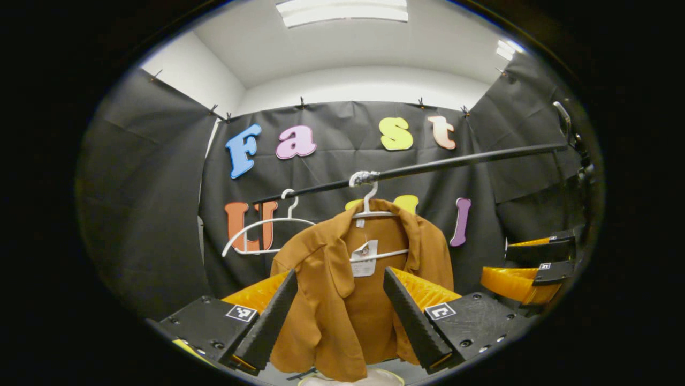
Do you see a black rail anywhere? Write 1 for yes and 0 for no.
1
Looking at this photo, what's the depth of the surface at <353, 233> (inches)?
12in.
